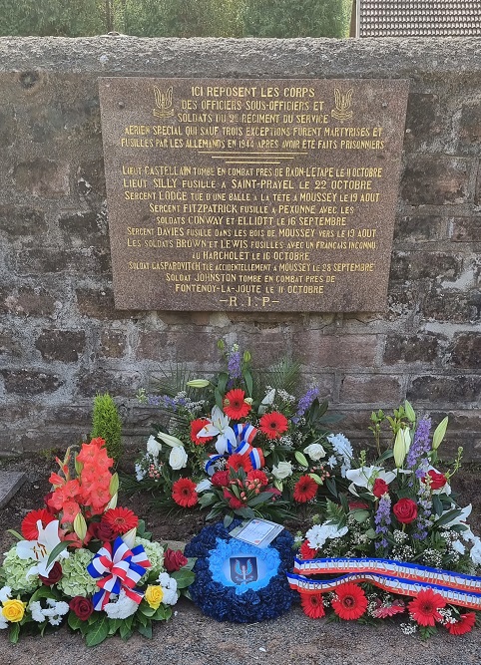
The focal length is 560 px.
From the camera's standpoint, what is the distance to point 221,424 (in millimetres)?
2814

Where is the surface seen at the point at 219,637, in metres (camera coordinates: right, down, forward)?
(-0.08, 1.12, 2.04)

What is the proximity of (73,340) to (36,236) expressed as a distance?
600 millimetres

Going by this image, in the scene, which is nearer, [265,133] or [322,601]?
[322,601]

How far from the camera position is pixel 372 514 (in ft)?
7.44

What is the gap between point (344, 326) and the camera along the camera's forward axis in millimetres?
3086

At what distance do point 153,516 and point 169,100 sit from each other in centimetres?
204

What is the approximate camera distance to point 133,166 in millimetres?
2764

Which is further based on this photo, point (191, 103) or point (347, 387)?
point (347, 387)

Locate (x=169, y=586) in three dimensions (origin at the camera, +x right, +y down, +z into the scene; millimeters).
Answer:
(-273, 972, 2121)

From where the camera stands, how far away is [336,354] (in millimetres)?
3133

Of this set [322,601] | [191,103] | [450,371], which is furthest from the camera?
[450,371]

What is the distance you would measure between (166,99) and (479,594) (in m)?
2.51

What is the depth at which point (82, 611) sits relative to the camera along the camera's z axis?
2.03 metres

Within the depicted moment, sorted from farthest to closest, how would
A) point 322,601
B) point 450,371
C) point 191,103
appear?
point 450,371
point 191,103
point 322,601

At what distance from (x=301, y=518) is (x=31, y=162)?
224cm

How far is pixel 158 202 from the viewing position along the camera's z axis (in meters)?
2.82

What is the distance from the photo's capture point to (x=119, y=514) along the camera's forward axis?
2.17 m

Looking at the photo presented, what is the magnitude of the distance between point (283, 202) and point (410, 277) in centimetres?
80

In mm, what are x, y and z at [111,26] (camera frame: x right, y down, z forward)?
(-3351, -7944, 14398)

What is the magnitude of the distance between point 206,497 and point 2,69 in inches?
89.6

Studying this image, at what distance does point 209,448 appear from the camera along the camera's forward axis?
9.39 feet
